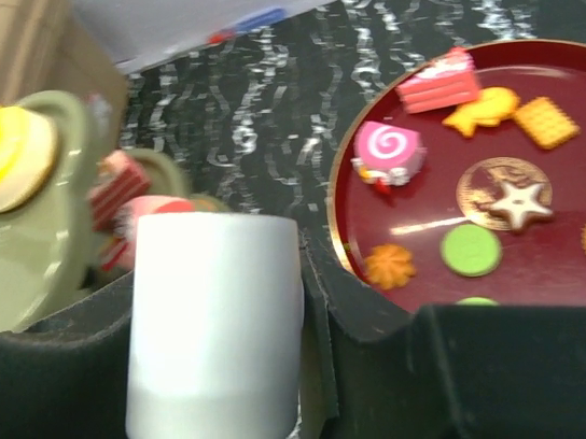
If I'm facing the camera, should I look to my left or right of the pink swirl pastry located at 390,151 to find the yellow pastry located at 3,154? right
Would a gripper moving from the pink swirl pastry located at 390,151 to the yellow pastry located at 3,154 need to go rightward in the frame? no
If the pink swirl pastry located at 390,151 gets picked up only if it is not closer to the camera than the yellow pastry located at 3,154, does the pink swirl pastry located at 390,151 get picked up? yes
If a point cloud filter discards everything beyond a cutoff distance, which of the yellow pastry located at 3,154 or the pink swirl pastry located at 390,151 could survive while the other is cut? the yellow pastry
